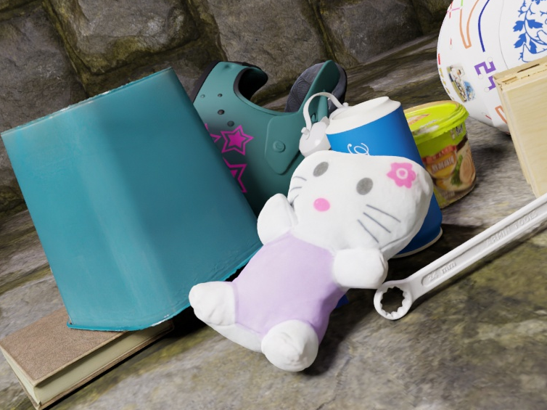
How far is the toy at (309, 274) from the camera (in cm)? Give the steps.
Edge pixels: (405, 157), (240, 345)
Actual size: about 20.8 cm
Size in the image = sqrt((405 - 240)^2 + (345 - 157)^2) = 250 px
Focal length: about 670 px
Depth = focal length * actual size / size in the image = 670 * 20.8 / 250 = 55.7 cm
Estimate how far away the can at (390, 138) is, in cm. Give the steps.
Edge pixels: (356, 104), (414, 254)
Actual size: about 15.9 cm
Size in the image = sqrt((414 - 356)^2 + (254 - 104)^2) = 161 px
Depth = focal length * actual size / size in the image = 670 * 15.9 / 161 = 66.2 cm
